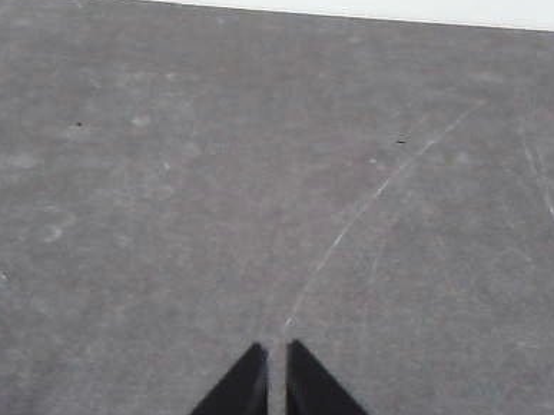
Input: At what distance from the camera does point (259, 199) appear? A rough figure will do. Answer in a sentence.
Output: I'd estimate 0.38 meters.
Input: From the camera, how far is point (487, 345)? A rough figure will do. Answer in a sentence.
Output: I'd estimate 0.30 meters.
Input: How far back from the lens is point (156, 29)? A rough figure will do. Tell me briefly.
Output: Depth: 0.61 meters.
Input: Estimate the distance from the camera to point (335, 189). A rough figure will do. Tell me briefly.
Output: About 0.40 meters from the camera.
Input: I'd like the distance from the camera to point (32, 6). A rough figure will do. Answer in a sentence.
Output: Its depth is about 0.62 meters.
